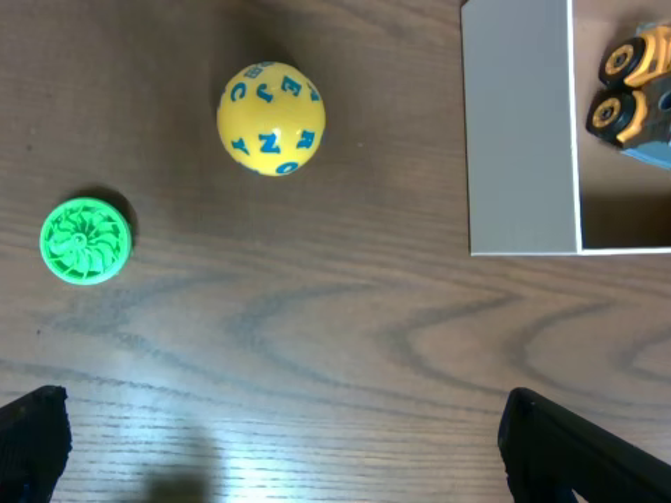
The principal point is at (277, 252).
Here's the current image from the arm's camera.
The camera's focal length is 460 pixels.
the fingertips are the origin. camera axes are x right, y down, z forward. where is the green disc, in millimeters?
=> -113, -43, 171
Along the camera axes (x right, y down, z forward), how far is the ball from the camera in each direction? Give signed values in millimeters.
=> -5, -76, 247
